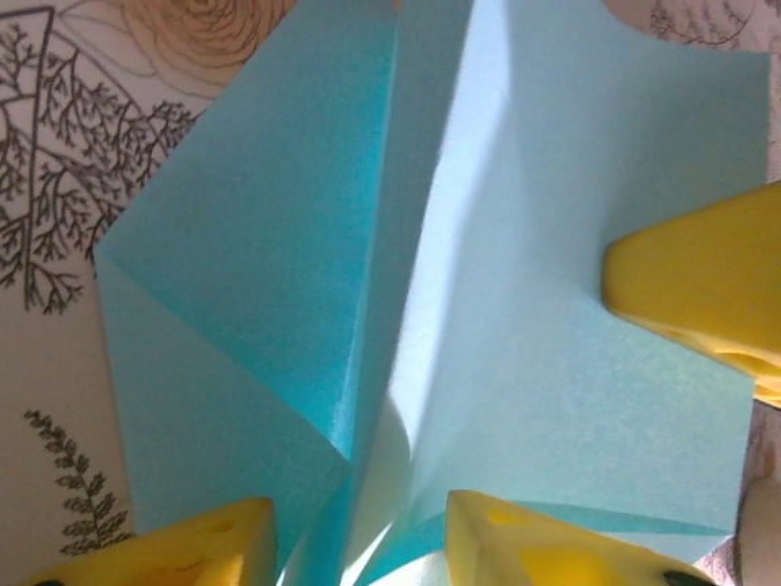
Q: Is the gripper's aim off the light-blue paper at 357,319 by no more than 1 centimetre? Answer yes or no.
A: no
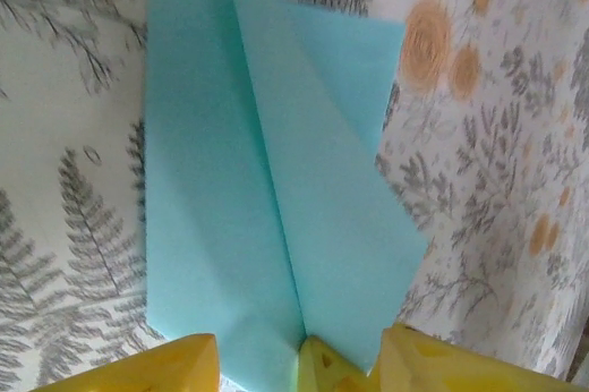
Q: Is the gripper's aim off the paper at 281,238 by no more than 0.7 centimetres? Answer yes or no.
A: no
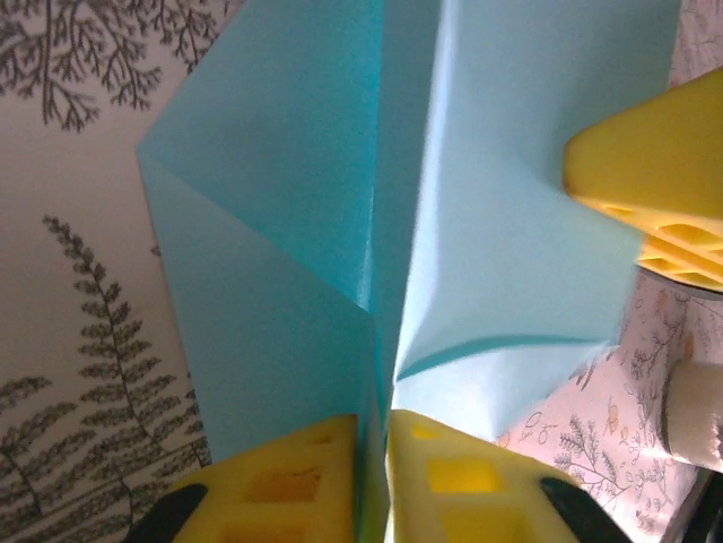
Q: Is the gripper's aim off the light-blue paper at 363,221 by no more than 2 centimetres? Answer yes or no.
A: no
